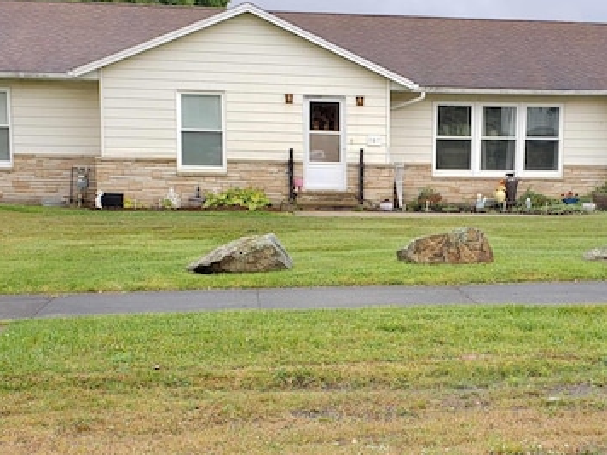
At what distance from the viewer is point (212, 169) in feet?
43.6

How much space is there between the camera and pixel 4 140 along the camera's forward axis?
44.7 ft

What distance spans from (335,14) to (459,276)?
1200 centimetres

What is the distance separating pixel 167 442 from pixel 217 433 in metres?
0.24

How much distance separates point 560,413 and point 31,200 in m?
12.6

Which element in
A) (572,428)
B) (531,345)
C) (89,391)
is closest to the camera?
(572,428)

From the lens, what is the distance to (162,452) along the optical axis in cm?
301

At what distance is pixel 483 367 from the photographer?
13.4ft

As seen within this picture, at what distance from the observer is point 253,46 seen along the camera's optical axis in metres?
12.9

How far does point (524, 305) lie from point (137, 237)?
6.02 m

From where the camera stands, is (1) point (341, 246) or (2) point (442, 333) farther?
(1) point (341, 246)

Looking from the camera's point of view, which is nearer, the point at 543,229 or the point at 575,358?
the point at 575,358

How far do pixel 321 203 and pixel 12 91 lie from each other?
22.4ft

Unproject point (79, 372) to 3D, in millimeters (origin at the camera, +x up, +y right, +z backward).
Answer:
(-876, -1367, -4105)

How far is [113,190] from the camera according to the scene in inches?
516

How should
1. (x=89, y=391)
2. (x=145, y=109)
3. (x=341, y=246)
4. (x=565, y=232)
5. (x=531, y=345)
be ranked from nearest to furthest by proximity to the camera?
1. (x=89, y=391)
2. (x=531, y=345)
3. (x=341, y=246)
4. (x=565, y=232)
5. (x=145, y=109)

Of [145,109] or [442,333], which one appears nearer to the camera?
[442,333]

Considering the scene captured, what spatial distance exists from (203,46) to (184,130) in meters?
1.73

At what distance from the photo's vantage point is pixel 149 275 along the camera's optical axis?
22.7 feet

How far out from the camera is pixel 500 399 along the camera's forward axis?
11.8 feet

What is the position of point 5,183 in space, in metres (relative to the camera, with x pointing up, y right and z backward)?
(0.95, -6.16, -13.63)

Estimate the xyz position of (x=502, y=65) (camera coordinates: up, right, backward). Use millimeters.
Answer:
(3798, 4663, -14572)

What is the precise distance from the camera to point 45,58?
13.6m
